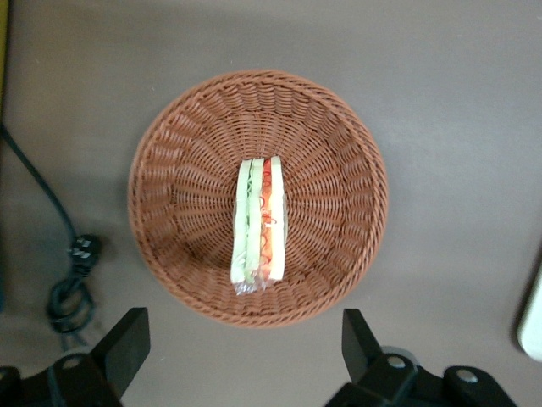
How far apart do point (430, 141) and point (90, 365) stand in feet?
1.378

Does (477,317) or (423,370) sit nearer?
(423,370)

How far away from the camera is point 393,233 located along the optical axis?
16.85 inches

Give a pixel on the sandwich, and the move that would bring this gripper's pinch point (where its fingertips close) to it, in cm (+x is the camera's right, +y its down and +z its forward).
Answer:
[260,222], offset (-0.1, -3.8, 16.7)

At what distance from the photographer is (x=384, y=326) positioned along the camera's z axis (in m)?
0.447

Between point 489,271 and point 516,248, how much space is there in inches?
1.77

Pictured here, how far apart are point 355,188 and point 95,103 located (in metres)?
0.339

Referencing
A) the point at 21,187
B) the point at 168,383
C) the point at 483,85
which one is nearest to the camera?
the point at 483,85

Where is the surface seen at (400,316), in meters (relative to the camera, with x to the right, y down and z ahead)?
(0.174, 0.148, 0.445)

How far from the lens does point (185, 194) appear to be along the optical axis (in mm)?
410

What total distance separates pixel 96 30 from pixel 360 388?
1.544ft

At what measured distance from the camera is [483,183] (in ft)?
1.366

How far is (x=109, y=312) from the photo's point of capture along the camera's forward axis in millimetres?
451

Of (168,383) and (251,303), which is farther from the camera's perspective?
(168,383)

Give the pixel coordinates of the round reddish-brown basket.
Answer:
[329, 194]

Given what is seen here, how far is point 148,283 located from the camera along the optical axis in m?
0.443

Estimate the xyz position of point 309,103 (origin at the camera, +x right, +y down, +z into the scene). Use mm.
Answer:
(39, -114, 357)

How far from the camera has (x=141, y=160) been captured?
365 millimetres

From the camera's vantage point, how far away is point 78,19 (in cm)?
39.4
